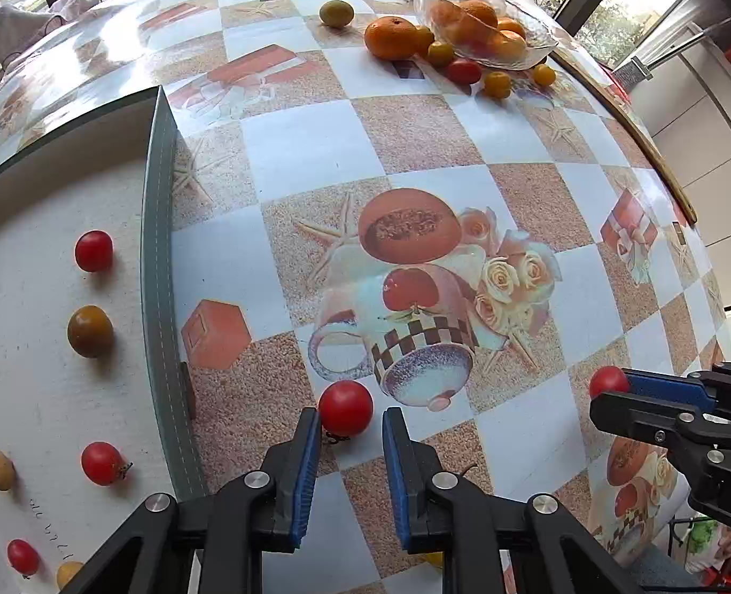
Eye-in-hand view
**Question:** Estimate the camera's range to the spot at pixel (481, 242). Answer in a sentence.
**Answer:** The z-distance from the camera to the spot at pixel (481, 242) is 0.165 m.

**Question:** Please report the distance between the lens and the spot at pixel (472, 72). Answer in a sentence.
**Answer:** In this image, the depth of the spot at pixel (472, 72) is roughly 0.188 m.

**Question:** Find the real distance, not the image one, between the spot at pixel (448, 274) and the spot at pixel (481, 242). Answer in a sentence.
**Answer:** The 3D distance between the spot at pixel (448, 274) and the spot at pixel (481, 242) comes to 0.029 m.

